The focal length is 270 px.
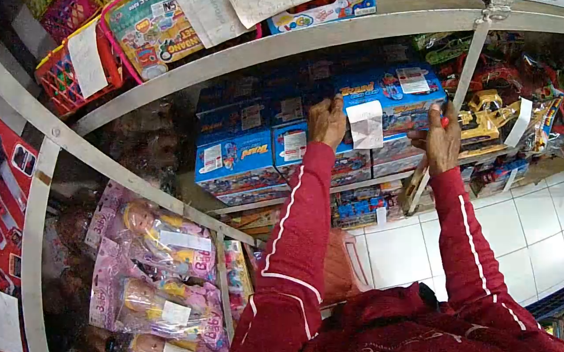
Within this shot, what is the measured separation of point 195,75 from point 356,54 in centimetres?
48.9

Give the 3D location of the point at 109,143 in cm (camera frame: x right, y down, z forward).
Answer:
(-70.4, -11.8, 92.1)

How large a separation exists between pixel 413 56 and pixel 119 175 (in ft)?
2.521

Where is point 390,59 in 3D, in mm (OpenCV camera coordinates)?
(279, -314, 630)

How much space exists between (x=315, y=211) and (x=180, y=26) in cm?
31.7

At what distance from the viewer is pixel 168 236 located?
2.321 ft

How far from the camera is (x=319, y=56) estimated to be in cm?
68.9

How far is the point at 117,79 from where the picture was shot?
32.4cm

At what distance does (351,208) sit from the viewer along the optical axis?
1.093 meters

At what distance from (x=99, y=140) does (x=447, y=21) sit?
119.9cm

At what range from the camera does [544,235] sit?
978 mm

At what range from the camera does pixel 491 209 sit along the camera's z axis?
1091 millimetres

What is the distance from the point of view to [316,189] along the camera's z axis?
0.402 m

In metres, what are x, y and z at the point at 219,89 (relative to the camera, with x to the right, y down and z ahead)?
(-0.192, -0.248, 0.757)

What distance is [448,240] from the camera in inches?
13.20

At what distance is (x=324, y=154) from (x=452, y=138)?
20.1cm

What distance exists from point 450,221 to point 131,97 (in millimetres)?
514

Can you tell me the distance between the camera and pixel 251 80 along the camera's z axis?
0.737m
